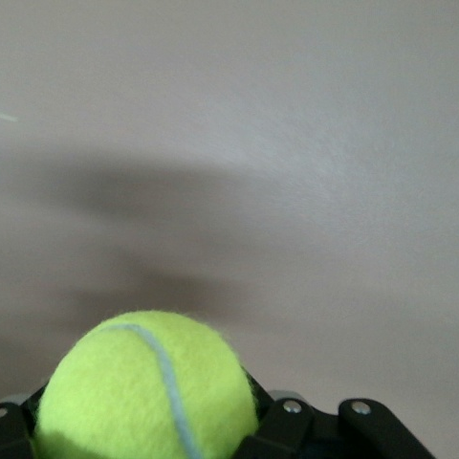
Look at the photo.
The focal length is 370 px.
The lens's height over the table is 25 cm.
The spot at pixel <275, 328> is 0 cm above the table.
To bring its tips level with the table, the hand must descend 10 cm.
